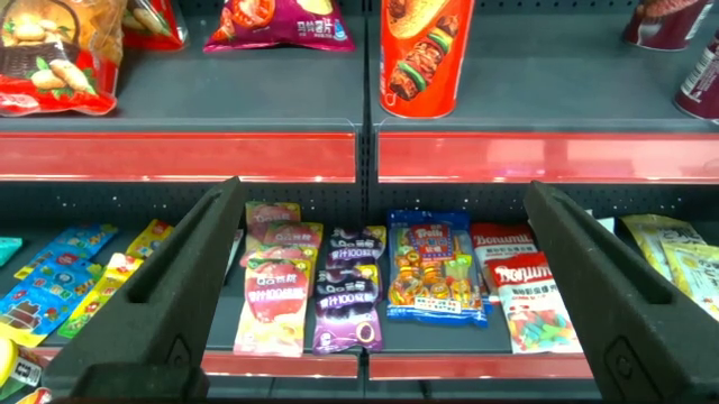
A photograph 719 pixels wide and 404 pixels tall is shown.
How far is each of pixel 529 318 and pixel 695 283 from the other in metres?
0.32

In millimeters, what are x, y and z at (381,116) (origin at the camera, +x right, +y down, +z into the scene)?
(16, -78, 299)

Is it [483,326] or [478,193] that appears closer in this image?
[483,326]

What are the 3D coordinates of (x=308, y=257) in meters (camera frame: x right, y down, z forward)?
(-0.099, 0.086, 0.668)

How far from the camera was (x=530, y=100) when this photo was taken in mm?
315

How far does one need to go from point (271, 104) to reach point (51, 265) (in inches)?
26.44

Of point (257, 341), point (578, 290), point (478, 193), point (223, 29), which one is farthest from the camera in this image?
point (478, 193)

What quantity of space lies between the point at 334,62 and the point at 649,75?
0.31 meters

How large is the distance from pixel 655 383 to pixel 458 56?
0.815ft

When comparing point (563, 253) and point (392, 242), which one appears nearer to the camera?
point (563, 253)

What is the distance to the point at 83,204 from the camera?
73.8 cm

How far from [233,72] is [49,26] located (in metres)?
0.15

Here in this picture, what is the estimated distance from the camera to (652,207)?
77.1 centimetres

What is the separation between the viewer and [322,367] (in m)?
0.58

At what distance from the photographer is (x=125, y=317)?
74 millimetres

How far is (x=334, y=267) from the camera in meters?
0.67

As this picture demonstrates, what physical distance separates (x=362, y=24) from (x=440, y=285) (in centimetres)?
42.3

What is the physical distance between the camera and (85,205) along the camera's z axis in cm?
74.1

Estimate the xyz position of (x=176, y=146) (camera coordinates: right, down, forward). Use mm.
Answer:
(-149, -52, 291)

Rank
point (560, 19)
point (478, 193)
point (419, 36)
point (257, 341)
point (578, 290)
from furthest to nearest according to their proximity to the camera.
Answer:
point (478, 193)
point (257, 341)
point (560, 19)
point (419, 36)
point (578, 290)

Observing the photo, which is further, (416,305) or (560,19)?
(416,305)

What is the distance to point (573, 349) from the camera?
573 millimetres

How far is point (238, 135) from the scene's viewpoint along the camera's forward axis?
286mm
